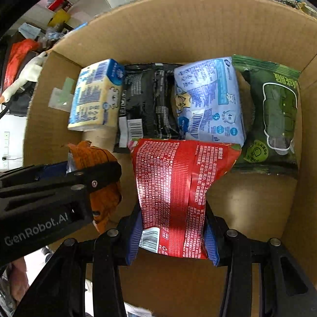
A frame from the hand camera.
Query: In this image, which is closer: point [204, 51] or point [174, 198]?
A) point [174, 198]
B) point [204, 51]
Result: A
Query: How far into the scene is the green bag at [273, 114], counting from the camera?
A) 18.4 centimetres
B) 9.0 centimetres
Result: B
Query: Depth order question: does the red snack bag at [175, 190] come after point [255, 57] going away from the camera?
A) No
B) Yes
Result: A
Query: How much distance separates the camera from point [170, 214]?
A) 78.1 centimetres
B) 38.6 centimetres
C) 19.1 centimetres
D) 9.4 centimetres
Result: D
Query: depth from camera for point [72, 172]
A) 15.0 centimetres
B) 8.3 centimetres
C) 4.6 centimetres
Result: B
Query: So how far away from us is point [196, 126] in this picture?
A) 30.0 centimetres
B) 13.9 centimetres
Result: B
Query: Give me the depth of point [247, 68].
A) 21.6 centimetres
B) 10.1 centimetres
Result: B
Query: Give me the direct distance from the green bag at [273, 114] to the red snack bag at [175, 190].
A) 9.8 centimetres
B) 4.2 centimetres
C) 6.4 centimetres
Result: A
